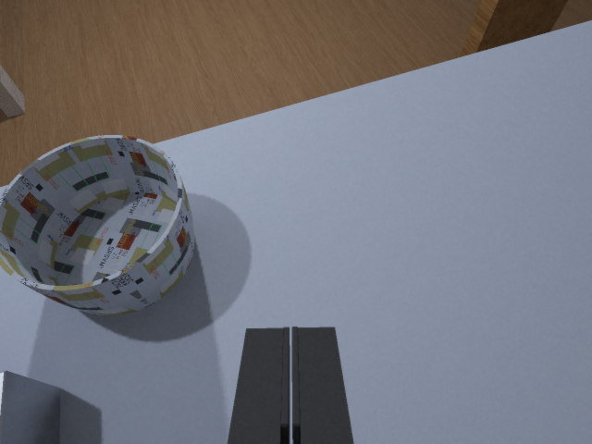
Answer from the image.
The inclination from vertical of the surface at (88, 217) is 90 degrees.
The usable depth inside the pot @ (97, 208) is 62 mm.
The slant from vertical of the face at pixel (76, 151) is 1 degree.
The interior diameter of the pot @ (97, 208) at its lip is 119 mm.
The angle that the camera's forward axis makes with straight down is 31 degrees.
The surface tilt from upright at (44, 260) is 9 degrees.
